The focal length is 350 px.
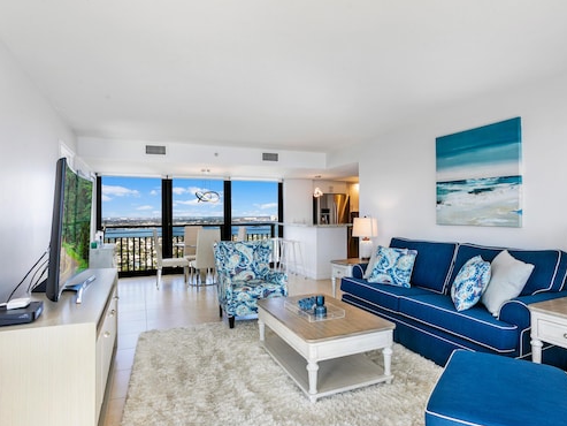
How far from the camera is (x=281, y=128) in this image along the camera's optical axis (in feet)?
15.7

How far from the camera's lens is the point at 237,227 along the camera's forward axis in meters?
8.04

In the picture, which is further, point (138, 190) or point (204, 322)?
point (138, 190)

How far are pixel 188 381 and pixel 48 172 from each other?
2559 millimetres

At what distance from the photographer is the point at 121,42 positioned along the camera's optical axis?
2.48 meters

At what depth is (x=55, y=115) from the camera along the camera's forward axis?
13.4 feet

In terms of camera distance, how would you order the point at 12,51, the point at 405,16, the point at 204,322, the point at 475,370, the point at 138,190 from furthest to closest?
the point at 138,190 → the point at 204,322 → the point at 12,51 → the point at 405,16 → the point at 475,370

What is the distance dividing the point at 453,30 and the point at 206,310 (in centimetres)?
400

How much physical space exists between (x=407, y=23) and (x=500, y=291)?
207 cm

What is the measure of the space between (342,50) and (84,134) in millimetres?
4166

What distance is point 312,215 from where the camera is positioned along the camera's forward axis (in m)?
8.39

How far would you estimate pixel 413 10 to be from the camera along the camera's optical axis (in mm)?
2000

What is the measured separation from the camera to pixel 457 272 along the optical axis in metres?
3.32

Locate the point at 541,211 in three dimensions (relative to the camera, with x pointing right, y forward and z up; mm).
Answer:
(2270, 2964, 15)

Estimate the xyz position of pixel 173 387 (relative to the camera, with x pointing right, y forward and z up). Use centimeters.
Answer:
(-78, 257, -124)

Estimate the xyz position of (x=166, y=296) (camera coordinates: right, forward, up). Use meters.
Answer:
(-1.77, 5.50, -1.27)

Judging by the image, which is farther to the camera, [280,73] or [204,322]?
[204,322]

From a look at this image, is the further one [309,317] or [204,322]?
[204,322]

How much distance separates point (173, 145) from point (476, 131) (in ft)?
14.2

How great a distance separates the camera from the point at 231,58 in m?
2.69

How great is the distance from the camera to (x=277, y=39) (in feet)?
7.81

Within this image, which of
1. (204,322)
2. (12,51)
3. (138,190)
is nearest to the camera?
(12,51)

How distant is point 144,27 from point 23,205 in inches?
67.7
